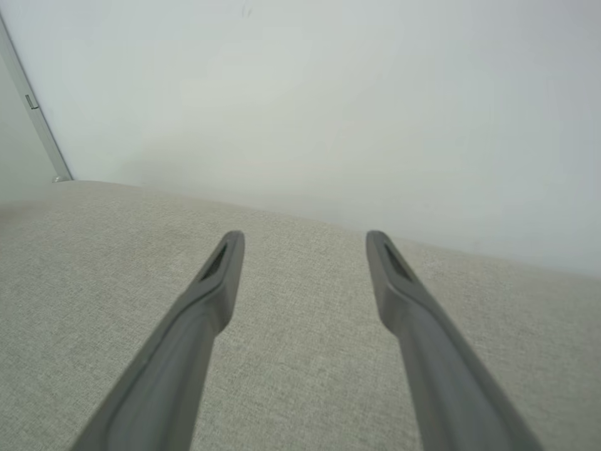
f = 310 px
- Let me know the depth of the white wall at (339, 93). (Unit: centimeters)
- 47.9 centimeters.
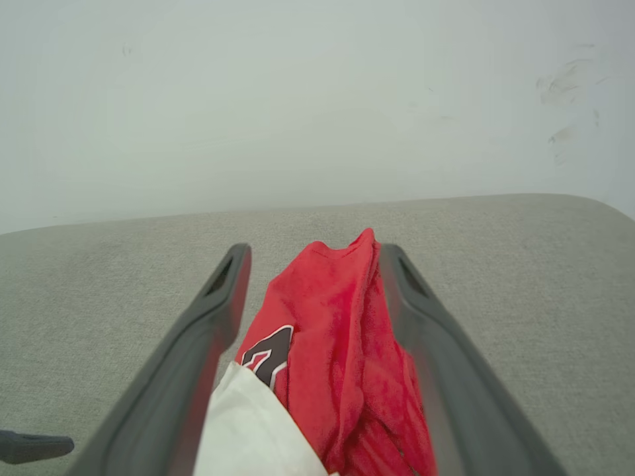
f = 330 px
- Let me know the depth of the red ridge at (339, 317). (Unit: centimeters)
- 25.7 centimeters.
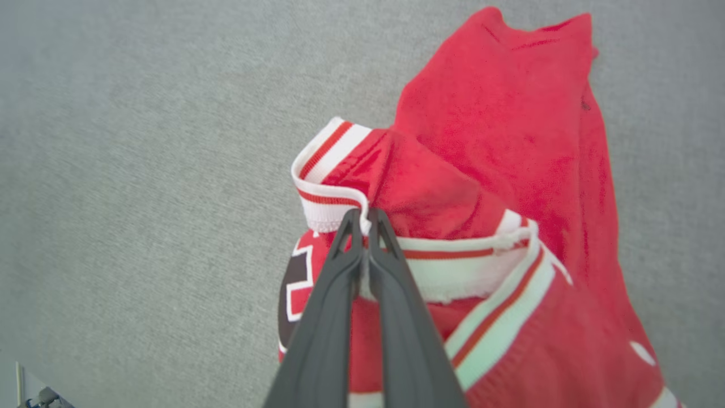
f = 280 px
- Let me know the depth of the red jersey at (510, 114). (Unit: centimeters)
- 16.7 centimeters.
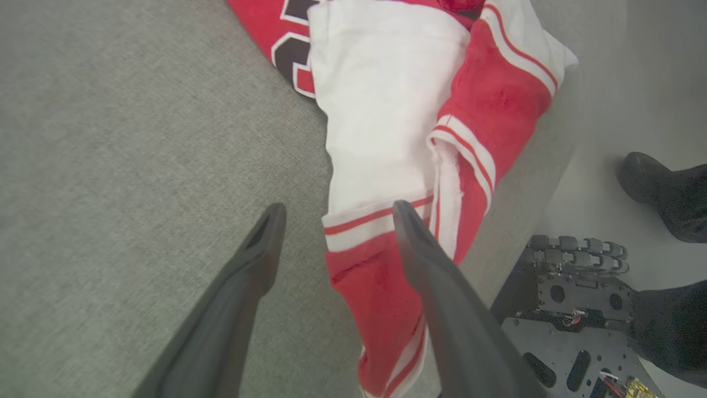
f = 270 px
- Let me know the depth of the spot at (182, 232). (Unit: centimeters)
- 13.9 centimeters.
